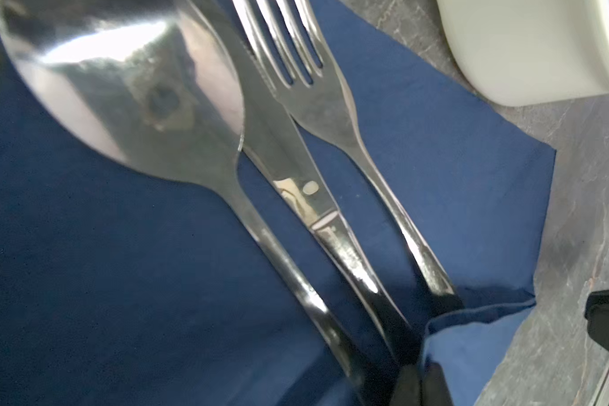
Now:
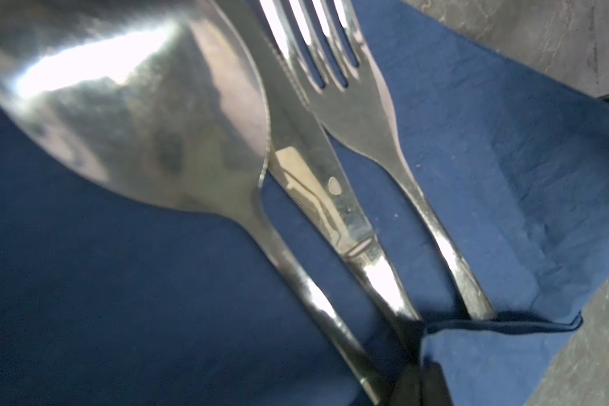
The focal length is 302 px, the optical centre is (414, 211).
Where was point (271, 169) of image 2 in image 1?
[246, 149]
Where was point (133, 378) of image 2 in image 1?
[123, 321]
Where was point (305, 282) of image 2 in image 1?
[276, 248]
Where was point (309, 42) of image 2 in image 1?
[279, 45]
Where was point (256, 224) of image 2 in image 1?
[232, 194]
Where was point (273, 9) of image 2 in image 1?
[248, 18]
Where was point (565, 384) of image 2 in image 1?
[530, 366]
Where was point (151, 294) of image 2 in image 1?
[140, 249]
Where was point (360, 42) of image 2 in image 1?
[323, 47]
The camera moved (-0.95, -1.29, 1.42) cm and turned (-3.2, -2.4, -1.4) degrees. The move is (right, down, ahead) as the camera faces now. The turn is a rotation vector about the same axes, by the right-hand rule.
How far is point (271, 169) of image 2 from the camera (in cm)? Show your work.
Match in image 1: (246, 149)
Lens distortion: small
Without the rotation = (246, 149) rotated by (3.2, 2.4, 1.4) degrees = (262, 129)
Parallax in y = 129 - 169 = -40 px
Pixels from centre = 129 - 211 = -82 px
Depth = (focal length * move down - pixels from centre * move ahead) / parallax = (302 * (-1.29) - (-82) * 1.42) / (-40) = (-389.58 - (-116.44)) / (-40) = -273.14 / (-40) = 6.8 cm
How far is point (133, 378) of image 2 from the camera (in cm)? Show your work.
Match in image 1: (123, 321)
Lens distortion: small, but non-square pixels can throw off triangulation
Depth by eye ~ 6.1 cm
